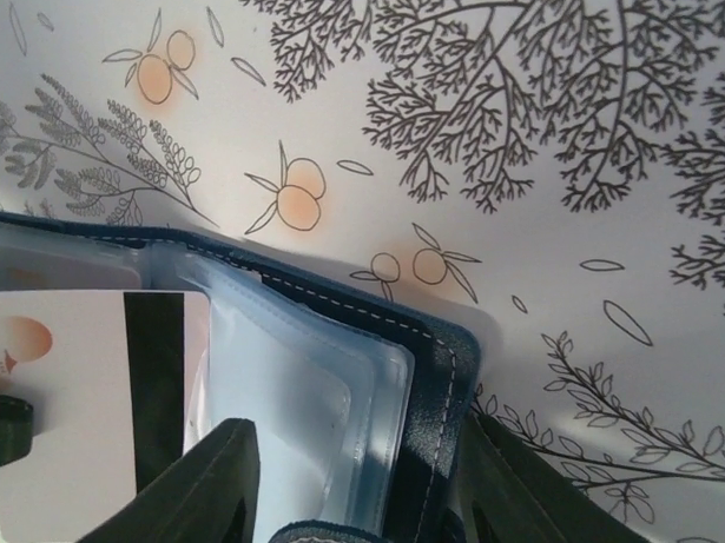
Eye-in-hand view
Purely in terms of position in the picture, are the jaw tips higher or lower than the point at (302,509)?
Higher

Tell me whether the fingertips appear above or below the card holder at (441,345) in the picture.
Below

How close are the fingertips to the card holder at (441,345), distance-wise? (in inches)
~0.9 in

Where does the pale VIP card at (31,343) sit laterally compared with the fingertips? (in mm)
Left 75 mm

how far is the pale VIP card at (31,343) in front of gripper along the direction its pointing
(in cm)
~2.0 cm

